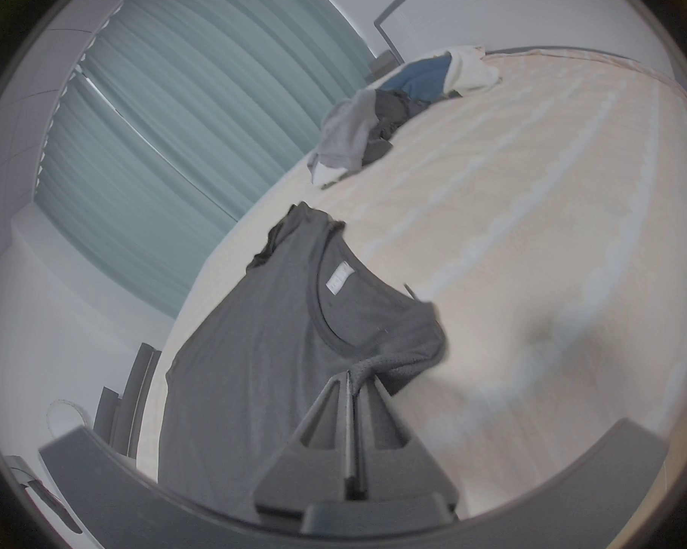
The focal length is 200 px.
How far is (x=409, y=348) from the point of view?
0.102m

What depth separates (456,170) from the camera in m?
0.177

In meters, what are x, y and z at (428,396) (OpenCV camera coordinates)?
(0.046, 0.066, 0.091)

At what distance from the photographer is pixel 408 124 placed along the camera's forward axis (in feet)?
1.138

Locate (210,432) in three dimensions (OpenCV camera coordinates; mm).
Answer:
(-166, 195, 173)

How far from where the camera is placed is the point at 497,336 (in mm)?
84

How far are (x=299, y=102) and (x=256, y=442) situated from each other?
1.761 m

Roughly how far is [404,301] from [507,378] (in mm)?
79

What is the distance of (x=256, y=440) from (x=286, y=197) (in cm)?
62.6

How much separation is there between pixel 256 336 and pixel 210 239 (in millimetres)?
1859

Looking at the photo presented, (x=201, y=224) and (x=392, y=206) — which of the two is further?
(x=201, y=224)

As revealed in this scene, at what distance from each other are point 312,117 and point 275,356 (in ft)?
5.455

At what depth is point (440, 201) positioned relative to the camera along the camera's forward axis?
0.551ft

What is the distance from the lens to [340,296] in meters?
0.176

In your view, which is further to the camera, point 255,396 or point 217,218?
point 217,218

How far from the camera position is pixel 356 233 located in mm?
222

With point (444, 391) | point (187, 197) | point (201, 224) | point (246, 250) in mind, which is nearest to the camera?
point (444, 391)

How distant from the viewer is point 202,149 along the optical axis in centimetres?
115.9

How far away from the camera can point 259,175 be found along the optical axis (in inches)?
55.27

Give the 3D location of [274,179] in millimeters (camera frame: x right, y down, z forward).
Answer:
(-563, -772, 1454)

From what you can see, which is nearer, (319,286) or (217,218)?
(319,286)

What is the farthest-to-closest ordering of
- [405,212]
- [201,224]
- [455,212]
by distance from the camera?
1. [201,224]
2. [405,212]
3. [455,212]

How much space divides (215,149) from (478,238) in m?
1.789
